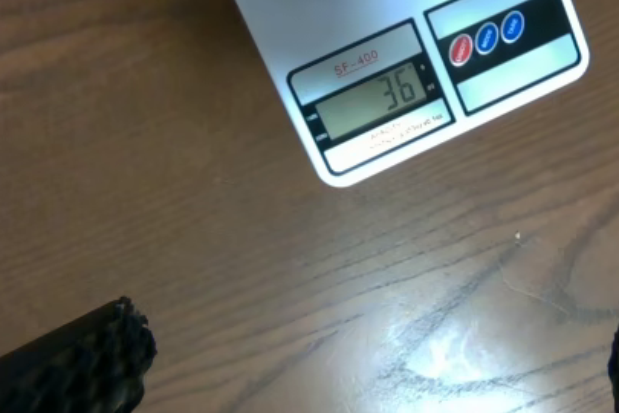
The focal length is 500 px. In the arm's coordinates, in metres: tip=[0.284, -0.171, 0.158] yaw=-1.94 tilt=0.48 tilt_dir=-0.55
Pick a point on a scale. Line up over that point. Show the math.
Scale: at (413, 17)
Going straight down, the gripper lands at: (353, 233)
Offset right in the picture ~ 0.026 m
Offset up in the picture ~ 0.107 m
Picture right, in the arm's axes = (cos(yaw), sin(yaw)) = (cos(-1.94), sin(-1.94)) = (-0.361, -0.933)
Picture up, in the arm's axes = (-sin(yaw), cos(yaw)) = (0.933, -0.361)
Move = offset right * picture right + offset up * picture up = 0.026 * (-0.361, -0.933) + 0.107 * (0.933, -0.361) = (0.090, -0.063) m
New position = tip + move = (0.284, -0.171) + (0.090, -0.063) = (0.374, -0.234) m
Length of the move = sqrt(0.090**2 + (-0.063)**2) = 0.110 m
Lined up already (within 0.02 m)? 0.110 >= 0.02, so no
